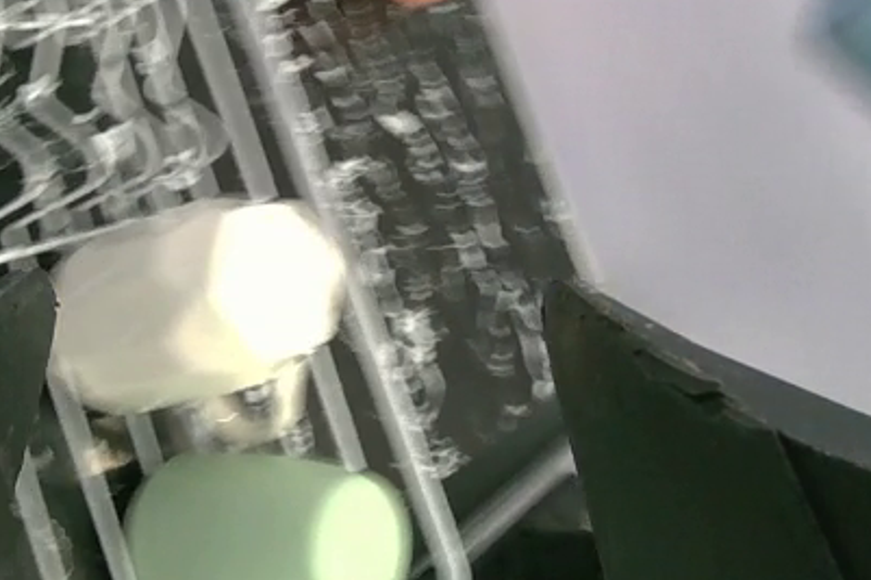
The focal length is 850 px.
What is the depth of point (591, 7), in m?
0.77
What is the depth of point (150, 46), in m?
0.49
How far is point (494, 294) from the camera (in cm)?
64.3
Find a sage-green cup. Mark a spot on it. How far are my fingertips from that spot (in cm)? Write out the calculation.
Where the fingertips would meet: pixel (300, 294), depth: about 14.9 cm
Sage-green cup: pixel (248, 544), depth: about 32.1 cm
Ahead = object depth - fingertip depth = 32.1 - 14.9 = 17.2 cm
Right of the fingertips: about -2.2 cm
Down from the fingertips: about 11.7 cm
Straight-line distance = sqrt(ahead^2 + right^2 + down^2) = sqrt(17.2^2 + (-2.2)^2 + 11.7^2) = 20.9 cm
